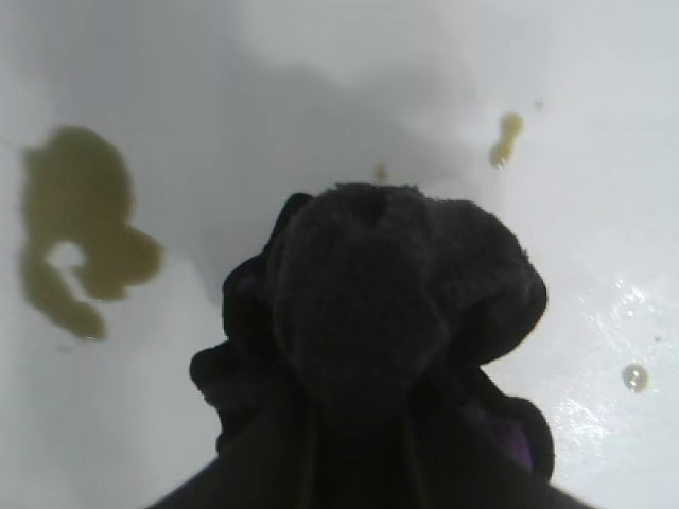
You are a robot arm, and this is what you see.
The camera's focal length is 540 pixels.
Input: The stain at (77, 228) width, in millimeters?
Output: Maybe 46 mm.
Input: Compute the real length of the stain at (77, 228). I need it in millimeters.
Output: I'd guess 78 mm.
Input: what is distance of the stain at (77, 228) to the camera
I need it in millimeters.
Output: Around 197 mm.
